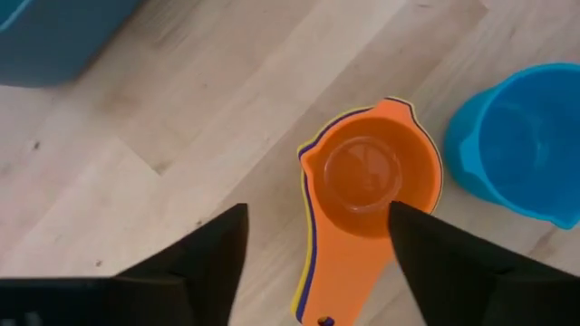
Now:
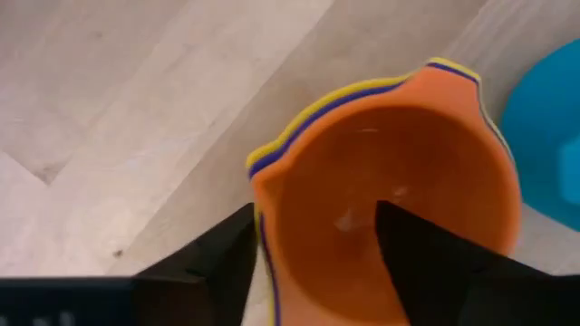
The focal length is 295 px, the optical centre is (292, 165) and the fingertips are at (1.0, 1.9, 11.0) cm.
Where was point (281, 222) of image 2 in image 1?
[315, 182]
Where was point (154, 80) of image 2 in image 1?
[234, 112]
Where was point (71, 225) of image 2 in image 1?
[170, 203]
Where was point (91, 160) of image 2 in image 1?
[190, 160]
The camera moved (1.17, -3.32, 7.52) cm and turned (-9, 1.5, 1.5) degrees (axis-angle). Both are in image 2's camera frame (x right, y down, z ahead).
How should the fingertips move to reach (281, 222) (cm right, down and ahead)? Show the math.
Same point in image 1: (315, 182)
Lens distortion: small
With the camera's turn undone = (315, 182) rotated by (9, -1.5, -1.5) degrees = (307, 135)
Parallax in y = 135 - 222 = -87 px
Pixels from centre = 135 - 165 = -30 px
Depth = (focal length * move down - pixels from centre * move ahead) / parallax = (295 * (-3.32) - (-30) * 7.52) / (-87) = (-979.4 - (-225.6)) / (-87) = -753.8 / (-87) = 8.7 cm
Right of the camera = (x - centre x) * depth / focal length = (281 - 292) * 8.7 / 295 = -0.3 cm
Down from the camera = (y - centre y) * depth / focal length = (222 - 165) * 8.7 / 295 = 1.7 cm
Offset = (right, down, depth) - fingertips = (-0.3, 1.7, 8.7) - (1.0, 1.9, 11.0) = (-1.3, -0.2, -2.3) cm
If I closed now, would that point be between the fingertips? maybe
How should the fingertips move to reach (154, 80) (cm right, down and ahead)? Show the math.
Same point in image 1: (234, 112)
Lens distortion: small
With the camera's turn undone = (234, 112) rotated by (9, -1.5, -1.5) degrees = (221, 64)
Parallax in x = 221 - 154 = 67 px
Pixels from centre = 221 - 292 = -71 px
Depth = (focal length * move right - pixels from centre * move ahead) / parallax = (295 * 1.17 - (-71) * 7.52) / 67 = (345.15 - (-533.92)) / 67 = 879.07 / 67 = 13.1 cm
Right of the camera = (x - centre x) * depth / focal length = (154 - 292) * 13.1 / 295 = -6.1 cm
Down from the camera = (y - centre y) * depth / focal length = (80 - 165) * 13.1 / 295 = -3.8 cm
Offset = (right, down, depth) - fingertips = (-6.1, -3.8, 13.1) - (1.0, 1.9, 11.0) = (-7.1, -5.7, 2.1) cm
If I closed now, would that point be between the fingertips? no
